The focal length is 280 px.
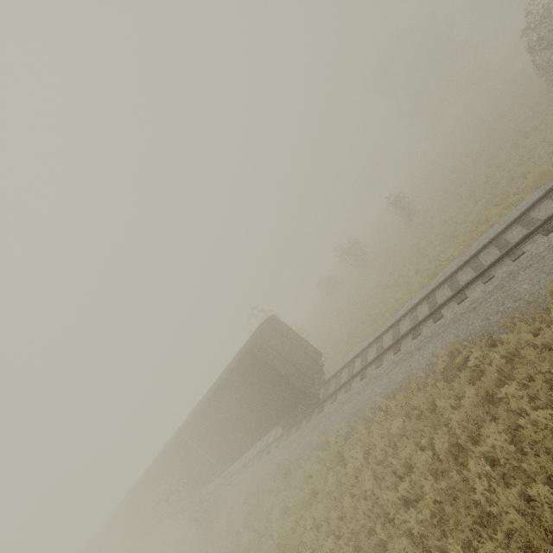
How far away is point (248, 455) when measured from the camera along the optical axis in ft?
63.5

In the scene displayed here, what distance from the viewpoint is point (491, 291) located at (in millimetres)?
8805

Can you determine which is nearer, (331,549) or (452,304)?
(331,549)

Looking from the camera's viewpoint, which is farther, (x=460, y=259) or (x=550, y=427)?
(x=460, y=259)

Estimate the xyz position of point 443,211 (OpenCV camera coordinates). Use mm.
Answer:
(11782, -4597, 19484)

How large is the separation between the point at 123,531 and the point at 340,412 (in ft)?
95.8

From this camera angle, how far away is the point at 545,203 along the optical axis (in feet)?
30.6

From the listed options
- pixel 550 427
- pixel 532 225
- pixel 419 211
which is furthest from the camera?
pixel 419 211

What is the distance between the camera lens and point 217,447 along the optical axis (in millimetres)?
16688

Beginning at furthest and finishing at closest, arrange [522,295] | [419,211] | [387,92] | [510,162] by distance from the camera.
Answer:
[387,92] → [419,211] → [510,162] → [522,295]

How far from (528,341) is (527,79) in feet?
95.6

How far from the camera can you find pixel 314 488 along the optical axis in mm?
10625

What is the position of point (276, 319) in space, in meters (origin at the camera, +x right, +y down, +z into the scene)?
(0.02, 2.46, 15.91)

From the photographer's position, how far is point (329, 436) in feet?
39.1

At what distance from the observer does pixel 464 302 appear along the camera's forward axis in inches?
374

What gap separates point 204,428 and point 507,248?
17.1 metres

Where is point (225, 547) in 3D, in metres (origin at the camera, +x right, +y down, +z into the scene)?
(-2.53, 13.57, 13.85)

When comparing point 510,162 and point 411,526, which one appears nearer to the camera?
point 411,526

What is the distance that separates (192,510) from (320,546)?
12.3 m

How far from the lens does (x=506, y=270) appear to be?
8.73 m

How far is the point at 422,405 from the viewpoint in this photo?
8.15 m
